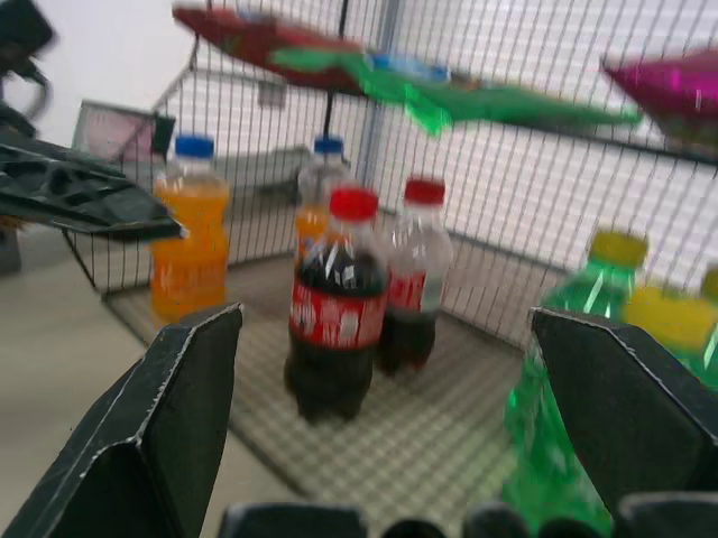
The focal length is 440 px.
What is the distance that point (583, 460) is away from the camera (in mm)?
82

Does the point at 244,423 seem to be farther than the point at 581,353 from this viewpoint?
Yes

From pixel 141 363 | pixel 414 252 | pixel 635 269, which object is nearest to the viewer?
pixel 141 363

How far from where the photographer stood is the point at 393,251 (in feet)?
1.021

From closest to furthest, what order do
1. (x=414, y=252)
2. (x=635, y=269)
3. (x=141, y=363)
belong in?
(x=141, y=363)
(x=635, y=269)
(x=414, y=252)

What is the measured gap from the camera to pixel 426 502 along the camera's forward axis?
26.0cm

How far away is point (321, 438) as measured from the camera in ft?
0.964

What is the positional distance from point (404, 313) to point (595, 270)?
0.136 metres

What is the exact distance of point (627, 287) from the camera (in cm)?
22.5

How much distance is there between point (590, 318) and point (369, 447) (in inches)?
9.41

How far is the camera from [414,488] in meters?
0.268

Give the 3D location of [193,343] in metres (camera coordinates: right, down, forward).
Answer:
(-0.027, 0.013, 0.074)

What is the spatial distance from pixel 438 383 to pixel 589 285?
0.540 ft

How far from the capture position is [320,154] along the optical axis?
436mm

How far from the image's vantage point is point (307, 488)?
0.257 meters

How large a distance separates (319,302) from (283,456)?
0.101 metres

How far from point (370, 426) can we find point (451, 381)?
92 millimetres

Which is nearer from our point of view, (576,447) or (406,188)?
(576,447)

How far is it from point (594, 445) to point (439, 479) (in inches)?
8.74

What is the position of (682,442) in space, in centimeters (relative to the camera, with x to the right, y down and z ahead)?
(4.6, 2.4, 6.1)

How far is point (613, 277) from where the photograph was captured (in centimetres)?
22.7

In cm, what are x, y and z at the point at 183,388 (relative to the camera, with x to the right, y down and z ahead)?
(-2.6, 1.9, 6.8)
